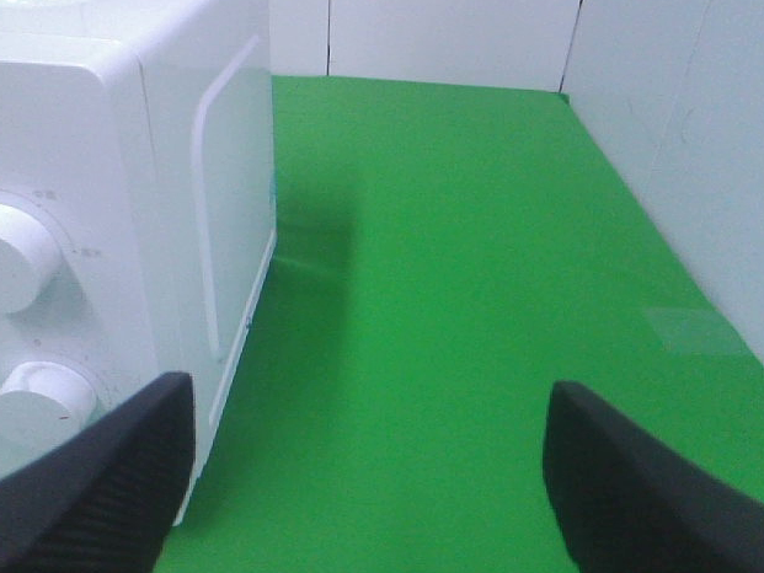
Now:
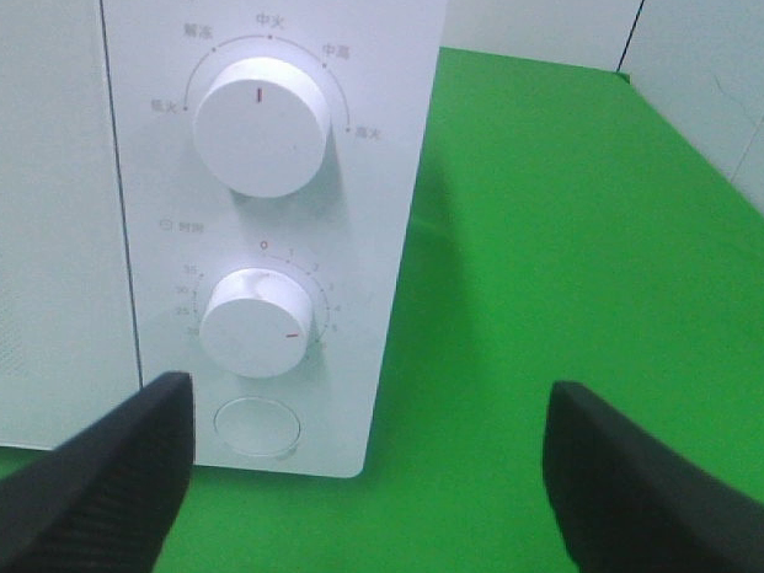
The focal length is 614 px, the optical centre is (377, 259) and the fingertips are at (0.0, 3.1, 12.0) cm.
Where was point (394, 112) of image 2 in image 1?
[108, 237]
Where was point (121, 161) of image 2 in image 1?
out of view
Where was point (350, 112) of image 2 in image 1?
[71, 238]
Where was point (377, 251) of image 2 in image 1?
[131, 342]
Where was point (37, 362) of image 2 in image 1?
out of view
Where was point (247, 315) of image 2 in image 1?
[23, 403]
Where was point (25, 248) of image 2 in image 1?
out of view
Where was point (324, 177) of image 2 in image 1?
[68, 289]
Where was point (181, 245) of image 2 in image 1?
out of view
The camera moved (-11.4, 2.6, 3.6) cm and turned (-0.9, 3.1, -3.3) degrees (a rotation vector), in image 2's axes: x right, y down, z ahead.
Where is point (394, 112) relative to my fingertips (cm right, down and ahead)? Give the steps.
In image 1: (108, 237)
Lens distortion: small
With the camera's turn undone = (108, 237) rotated by (0.9, -3.1, 3.3) degrees = (69, 210)
Shift in x = 69 − 394 = -325 px
Pixels from centre = 69 − 377 = -308 px
Depth = (focal length × move right − pixels from centre × move ahead) / shift = (614 × (-11.4) − (-308) × 3.6) / (-325) = (-6999.6 − (-1108.8)) / (-325) = -5890.8 / (-325) = 18.1 cm
Right of the camera = (x − centre x) × depth / focal length = (394 − 377) × 18.1 / 614 = 0.5 cm
Down from the camera = (y − centre y) × depth / focal length = (112 − 259) × 18.1 / 614 = -4.3 cm
From the fingertips = (right, down, depth) − fingertips = (0.5, -4.3, 18.1) − (0.0, 3.1, 12.0) = (0.5, -7.4, 6.1) cm
Between the fingers? no
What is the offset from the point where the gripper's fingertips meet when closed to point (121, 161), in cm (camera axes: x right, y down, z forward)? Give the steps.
In image 1: out of view, so can't triangulate
Depth ≈ 19.3 cm
Right of the camera = (x − centre x) × depth / focal length = (121 − 377) × 19.3 / 614 = -8.0 cm
Down from the camera = (y − centre y) × depth / focal length = (161 − 259) × 19.3 / 614 = -3.1 cm
From the fingertips = (right, down, depth) − fingertips = (-8.0, -3.1, 19.3) − (0.0, 3.1, 12.0) = (-8.0, -6.2, 7.3) cm
Between the fingers? no
